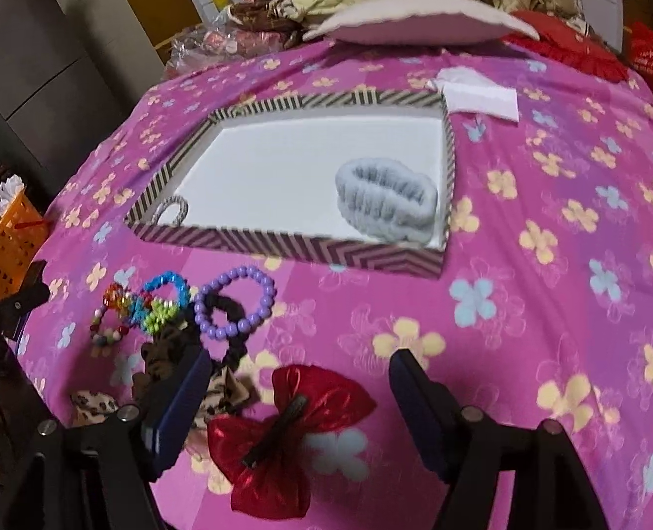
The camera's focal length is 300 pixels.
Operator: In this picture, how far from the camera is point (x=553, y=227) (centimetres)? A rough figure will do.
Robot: 21 centimetres
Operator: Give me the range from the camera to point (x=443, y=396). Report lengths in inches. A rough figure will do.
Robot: 3 inches
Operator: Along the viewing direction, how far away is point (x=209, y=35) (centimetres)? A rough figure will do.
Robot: 78 centimetres
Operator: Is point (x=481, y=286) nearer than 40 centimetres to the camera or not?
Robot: yes
